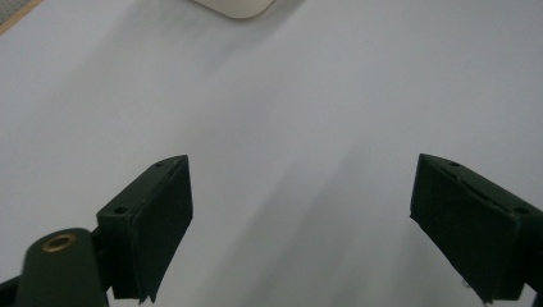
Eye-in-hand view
- How far away does the spot at pixel column 474, row 110 sit from the point where this was shot?
(A) 14.2 cm (B) 39.6 cm (C) 23.7 cm
- A
- dist the spot at pixel column 483, row 251 to the spot at pixel column 255, row 225?
(A) 9.5 cm (B) 5.2 cm
- A
- How big is the depth gap between the spot at pixel column 151, row 24 and the spot at pixel column 255, row 225?
(A) 8.5 cm (B) 5.7 cm
- A
- closest to cam between the spot at pixel column 443, row 243 and the spot at pixel column 351, row 108?
(A) the spot at pixel column 351, row 108 (B) the spot at pixel column 443, row 243
- B
